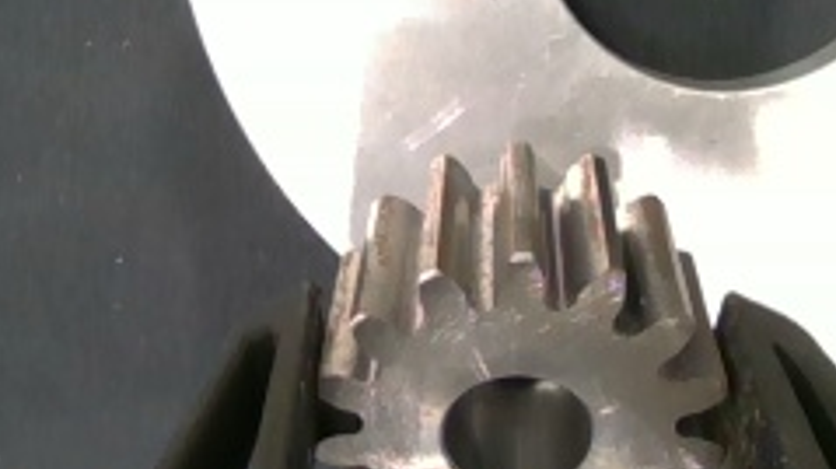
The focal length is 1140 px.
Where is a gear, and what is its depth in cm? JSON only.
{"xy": [526, 365], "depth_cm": 10.9}
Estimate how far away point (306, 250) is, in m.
0.165
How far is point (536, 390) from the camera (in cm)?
12.0
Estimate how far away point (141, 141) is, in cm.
15.8
